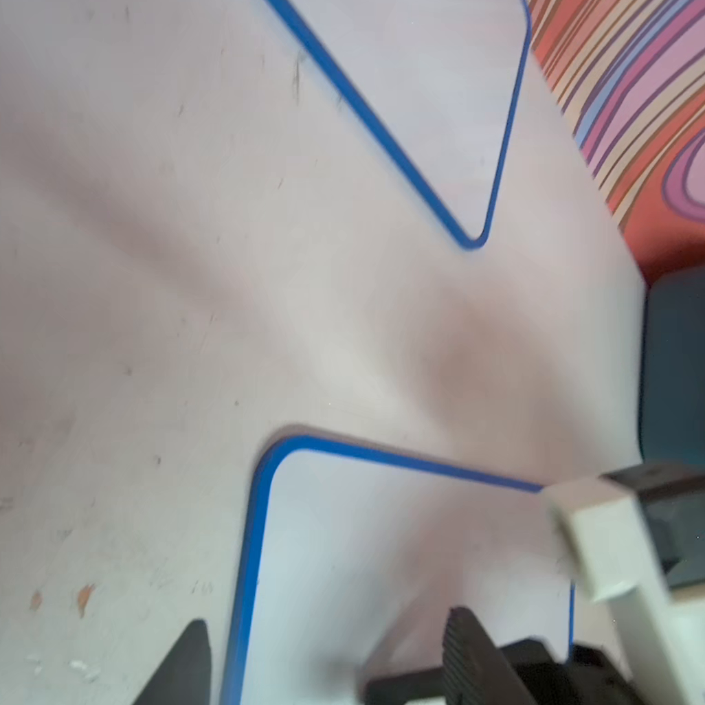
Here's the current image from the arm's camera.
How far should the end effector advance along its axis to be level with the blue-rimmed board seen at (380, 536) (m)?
0.100 meters
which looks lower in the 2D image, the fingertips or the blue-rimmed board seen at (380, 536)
the fingertips
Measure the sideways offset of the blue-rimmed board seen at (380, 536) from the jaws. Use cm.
right by 3.2 centimeters
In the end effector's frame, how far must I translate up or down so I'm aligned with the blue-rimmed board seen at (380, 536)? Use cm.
down by 6.8 centimeters
